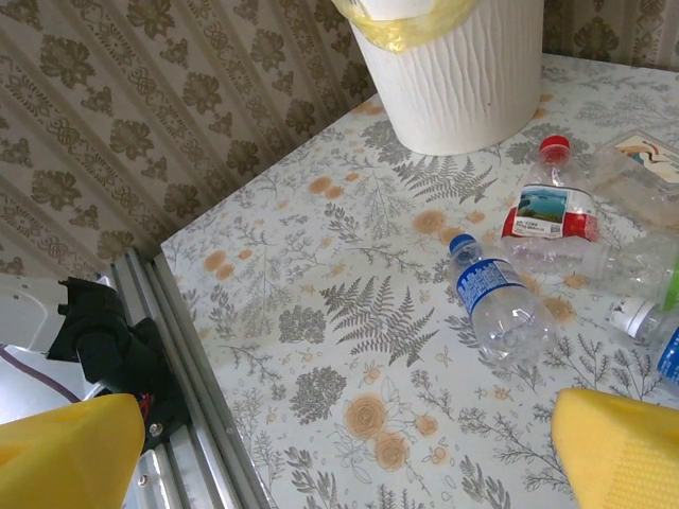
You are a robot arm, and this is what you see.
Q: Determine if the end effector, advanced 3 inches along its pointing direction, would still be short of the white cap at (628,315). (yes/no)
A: yes
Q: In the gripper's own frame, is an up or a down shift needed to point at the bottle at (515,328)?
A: To aim directly at the bottle at (515,328), the end effector must shift, in its own frame, down.
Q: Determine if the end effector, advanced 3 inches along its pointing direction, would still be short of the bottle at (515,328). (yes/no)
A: yes
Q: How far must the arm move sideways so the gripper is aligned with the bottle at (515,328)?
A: Probably 0.136 metres to the right.
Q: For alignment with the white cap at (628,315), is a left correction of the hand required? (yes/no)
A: no
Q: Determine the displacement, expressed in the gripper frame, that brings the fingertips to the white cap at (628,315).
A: It's 0.222 metres to the right, 0.105 metres down and 0.196 metres forward in the gripper's frame.
